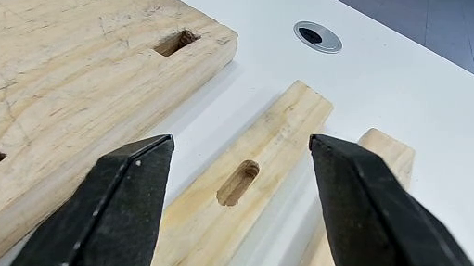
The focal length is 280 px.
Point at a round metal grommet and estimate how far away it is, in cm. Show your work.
Location: (316, 36)
Edge pixels: (294, 25), (340, 48)
Apparent size = sqrt((340 - 294)^2 + (48 - 25)^2) = 51 px
Actual size ≈ 5.8 cm
Depth = focal length * actual size / apparent size = 280 * 5.8 / 51 = 31.8 cm
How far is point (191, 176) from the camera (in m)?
0.162
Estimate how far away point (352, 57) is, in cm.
31.1
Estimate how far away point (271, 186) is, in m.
0.147
